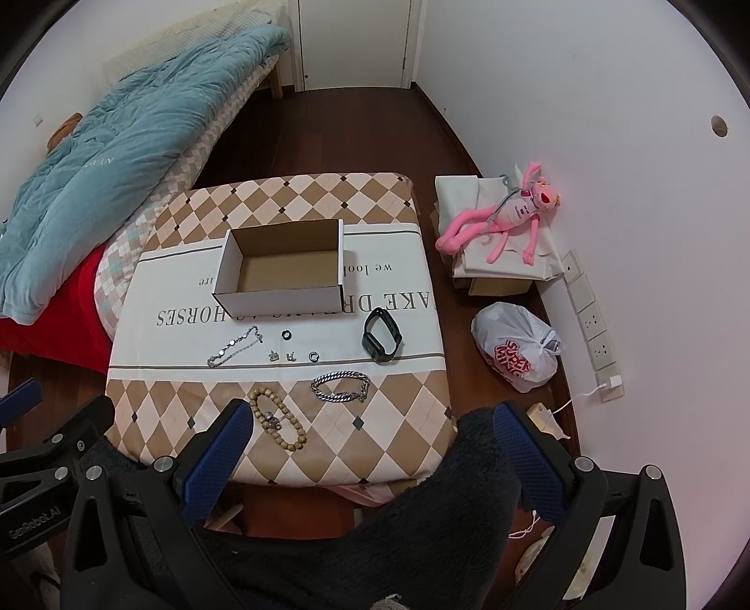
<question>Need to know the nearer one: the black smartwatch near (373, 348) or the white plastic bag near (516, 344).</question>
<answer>The black smartwatch is closer.</answer>
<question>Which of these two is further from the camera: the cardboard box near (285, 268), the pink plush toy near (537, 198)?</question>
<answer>The pink plush toy, by depth.</answer>
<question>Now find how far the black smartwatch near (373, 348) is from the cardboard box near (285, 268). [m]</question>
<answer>Just about 0.202m.</answer>
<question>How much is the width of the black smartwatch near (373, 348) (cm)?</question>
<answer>Probably around 5.5cm.</answer>
